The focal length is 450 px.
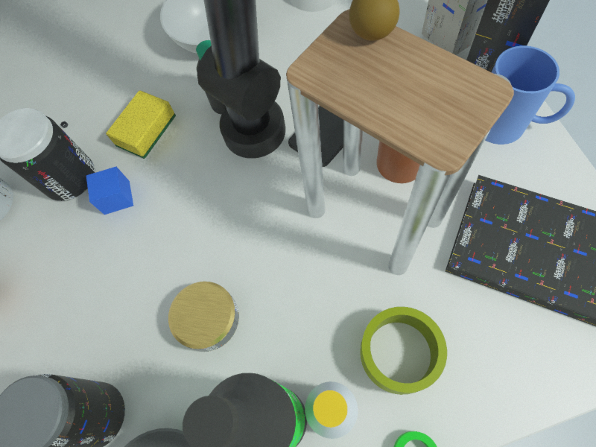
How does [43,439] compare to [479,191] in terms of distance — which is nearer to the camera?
[43,439]

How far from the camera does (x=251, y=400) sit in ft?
1.084

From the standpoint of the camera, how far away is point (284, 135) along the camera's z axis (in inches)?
27.19

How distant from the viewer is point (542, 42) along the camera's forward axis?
1.510 metres

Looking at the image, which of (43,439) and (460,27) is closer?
(43,439)

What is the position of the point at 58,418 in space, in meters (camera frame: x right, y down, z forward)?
(-0.227, 0.185, 0.425)

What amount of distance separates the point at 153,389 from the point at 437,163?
1.449 ft

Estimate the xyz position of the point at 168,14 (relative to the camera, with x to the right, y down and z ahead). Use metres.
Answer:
(-0.219, -0.354, 0.760)

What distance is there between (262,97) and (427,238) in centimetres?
29.0

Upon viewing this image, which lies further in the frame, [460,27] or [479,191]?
[460,27]

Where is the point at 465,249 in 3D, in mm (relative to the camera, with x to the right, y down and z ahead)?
(215, 33, 575)

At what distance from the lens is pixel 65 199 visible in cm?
67.2

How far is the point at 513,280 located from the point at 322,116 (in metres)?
0.356

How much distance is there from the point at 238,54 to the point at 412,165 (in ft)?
0.866

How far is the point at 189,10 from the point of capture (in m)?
0.789

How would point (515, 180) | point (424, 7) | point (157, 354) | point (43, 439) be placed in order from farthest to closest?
point (424, 7)
point (515, 180)
point (157, 354)
point (43, 439)

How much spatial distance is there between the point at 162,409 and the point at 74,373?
5.08 inches

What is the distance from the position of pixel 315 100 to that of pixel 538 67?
0.387 meters

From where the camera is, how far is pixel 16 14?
2.813 ft

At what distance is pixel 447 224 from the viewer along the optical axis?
0.615 metres

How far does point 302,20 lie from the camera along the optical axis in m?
0.788

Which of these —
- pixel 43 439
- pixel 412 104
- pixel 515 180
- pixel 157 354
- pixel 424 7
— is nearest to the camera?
pixel 412 104

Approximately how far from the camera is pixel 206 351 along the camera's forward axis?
0.568 m
